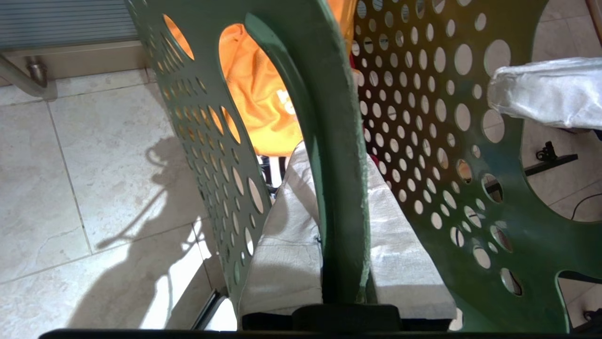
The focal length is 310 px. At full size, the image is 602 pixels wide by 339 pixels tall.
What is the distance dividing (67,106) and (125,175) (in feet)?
0.643

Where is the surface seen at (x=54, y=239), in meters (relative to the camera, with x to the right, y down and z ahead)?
(-0.499, 0.130, 0.611)

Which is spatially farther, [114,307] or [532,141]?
[532,141]

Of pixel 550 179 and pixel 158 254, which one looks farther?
pixel 550 179

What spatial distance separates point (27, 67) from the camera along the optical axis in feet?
1.953

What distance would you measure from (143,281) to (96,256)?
0.107m

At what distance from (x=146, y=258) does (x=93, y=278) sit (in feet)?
0.335

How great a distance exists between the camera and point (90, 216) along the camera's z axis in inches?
25.13

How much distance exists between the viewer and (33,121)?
0.639m

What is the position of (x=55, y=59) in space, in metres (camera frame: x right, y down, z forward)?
(-0.485, -0.227, 0.597)

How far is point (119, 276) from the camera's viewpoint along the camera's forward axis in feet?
2.091

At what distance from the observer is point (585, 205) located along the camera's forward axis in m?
0.972

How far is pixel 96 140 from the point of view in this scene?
2.183 feet

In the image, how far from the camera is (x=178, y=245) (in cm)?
68.5

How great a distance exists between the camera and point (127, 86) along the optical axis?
70.5cm

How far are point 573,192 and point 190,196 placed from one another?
1.151 metres

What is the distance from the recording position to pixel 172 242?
0.681 metres

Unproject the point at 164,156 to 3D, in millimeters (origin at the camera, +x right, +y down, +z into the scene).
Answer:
(-317, -42, 705)

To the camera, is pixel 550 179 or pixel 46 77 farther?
pixel 550 179

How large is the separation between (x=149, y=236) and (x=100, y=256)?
0.099 m

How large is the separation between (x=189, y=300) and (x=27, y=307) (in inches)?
11.51
